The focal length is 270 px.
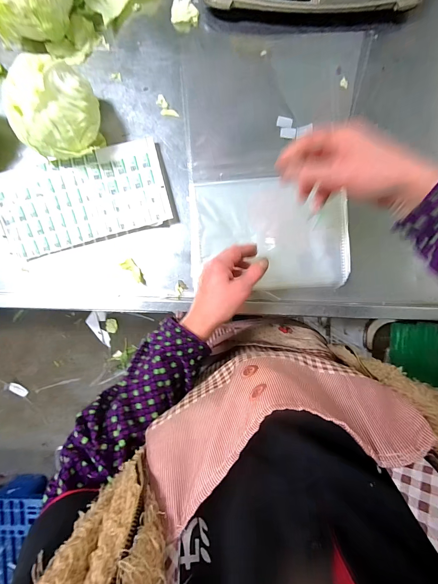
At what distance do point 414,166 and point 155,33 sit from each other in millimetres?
457

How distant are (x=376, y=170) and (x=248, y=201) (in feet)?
0.73

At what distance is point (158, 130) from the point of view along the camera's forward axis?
1.463ft

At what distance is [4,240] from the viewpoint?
0.44 meters

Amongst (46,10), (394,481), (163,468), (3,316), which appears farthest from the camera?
(3,316)

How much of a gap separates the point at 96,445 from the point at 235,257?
26.5 centimetres

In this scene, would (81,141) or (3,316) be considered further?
(3,316)

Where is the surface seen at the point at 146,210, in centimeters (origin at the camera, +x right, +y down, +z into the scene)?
(-11.7, -13.0, 43.2)

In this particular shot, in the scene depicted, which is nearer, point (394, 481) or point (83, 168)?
point (394, 481)

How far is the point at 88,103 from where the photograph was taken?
0.37 meters

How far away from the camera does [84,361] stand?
121.3 cm

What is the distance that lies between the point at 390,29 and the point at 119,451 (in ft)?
2.37

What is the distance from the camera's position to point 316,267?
45.1 centimetres

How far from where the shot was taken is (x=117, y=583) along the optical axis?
137 mm

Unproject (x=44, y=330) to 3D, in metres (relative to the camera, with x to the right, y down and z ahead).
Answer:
(-0.779, 0.171, 1.198)

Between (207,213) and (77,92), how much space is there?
235 mm

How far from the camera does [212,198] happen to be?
0.44 metres

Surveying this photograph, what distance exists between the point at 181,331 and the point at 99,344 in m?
1.03

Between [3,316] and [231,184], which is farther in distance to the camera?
[3,316]

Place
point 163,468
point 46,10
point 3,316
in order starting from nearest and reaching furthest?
point 163,468, point 46,10, point 3,316

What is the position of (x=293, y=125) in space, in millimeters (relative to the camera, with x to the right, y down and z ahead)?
(122, -273, 440)

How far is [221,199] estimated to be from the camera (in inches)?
17.43

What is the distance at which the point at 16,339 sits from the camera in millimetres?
1202
